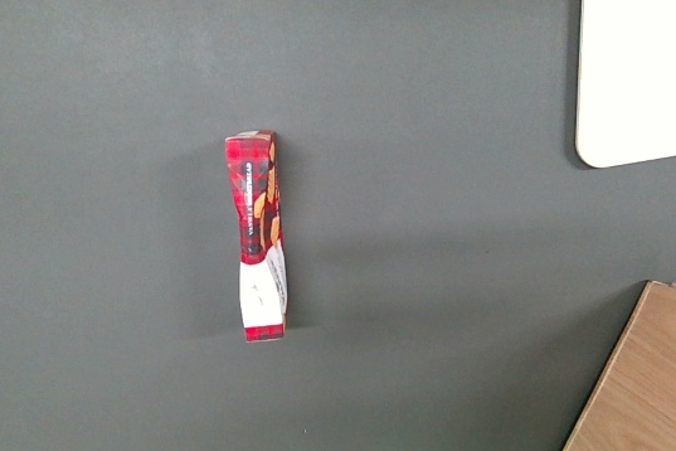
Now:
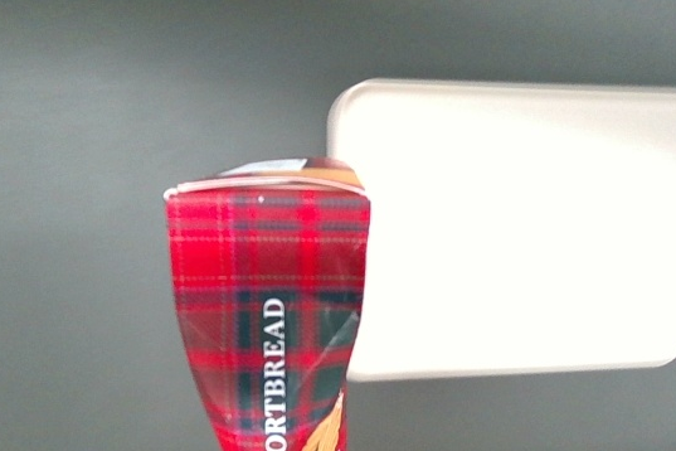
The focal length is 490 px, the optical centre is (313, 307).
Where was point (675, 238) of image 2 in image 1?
out of view
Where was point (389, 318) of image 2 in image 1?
[623, 114]
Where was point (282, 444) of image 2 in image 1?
moved
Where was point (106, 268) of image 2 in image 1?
[399, 101]
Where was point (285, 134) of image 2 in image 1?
out of view
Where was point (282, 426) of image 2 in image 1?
moved
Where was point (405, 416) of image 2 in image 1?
[631, 200]
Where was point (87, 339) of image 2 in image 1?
[385, 162]
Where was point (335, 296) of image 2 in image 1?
moved
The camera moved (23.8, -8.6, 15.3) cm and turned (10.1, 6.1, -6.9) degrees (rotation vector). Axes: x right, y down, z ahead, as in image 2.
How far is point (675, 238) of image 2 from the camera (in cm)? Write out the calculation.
Match in image 1: out of view, so can't triangulate
Estimated depth ≈ 48.4 cm
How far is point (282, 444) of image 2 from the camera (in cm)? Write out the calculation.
Match in image 1: it moved, so can't triangulate
Estimated depth ≈ 10.5 cm
